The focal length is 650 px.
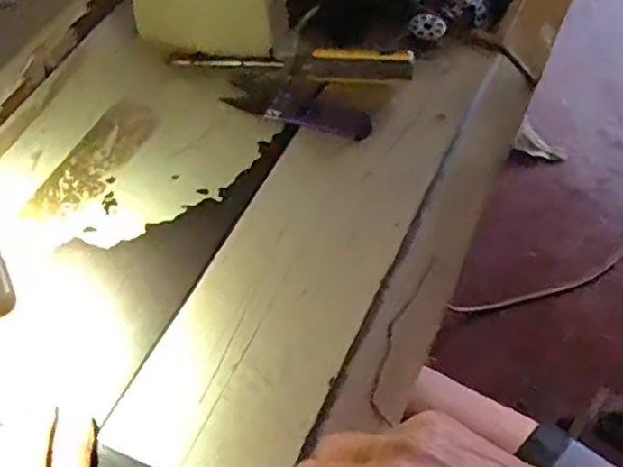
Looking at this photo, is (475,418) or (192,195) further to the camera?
(475,418)

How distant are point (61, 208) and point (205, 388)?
0.488ft

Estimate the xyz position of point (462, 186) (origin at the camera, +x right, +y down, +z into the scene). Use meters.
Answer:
(0.097, -0.031, 0.420)

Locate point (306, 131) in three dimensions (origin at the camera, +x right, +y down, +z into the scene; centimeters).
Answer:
(-0.3, -6.5, 40.8)

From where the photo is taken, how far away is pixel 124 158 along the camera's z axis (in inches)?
15.91

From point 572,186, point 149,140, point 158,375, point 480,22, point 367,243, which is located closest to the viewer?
point 158,375

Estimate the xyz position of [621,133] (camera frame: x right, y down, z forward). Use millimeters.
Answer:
(651, -209, 1370)

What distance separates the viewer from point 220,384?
326mm

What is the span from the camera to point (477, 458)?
0.267m

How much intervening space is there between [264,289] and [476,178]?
0.176 metres

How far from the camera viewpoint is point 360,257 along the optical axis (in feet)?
1.210

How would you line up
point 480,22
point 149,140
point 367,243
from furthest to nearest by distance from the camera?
point 480,22 > point 149,140 > point 367,243

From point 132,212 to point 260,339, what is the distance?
115 millimetres

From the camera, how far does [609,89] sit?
1.357m

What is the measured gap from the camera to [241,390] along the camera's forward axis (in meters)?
0.326

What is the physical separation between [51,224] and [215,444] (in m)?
0.167

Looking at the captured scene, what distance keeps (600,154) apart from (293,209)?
1181mm

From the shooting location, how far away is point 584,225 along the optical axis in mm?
1324

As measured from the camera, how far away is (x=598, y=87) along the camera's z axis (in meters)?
1.345

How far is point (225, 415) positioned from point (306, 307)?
0.226 ft

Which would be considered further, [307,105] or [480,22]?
[480,22]

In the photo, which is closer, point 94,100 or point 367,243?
point 367,243

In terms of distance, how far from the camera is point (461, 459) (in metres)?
0.266
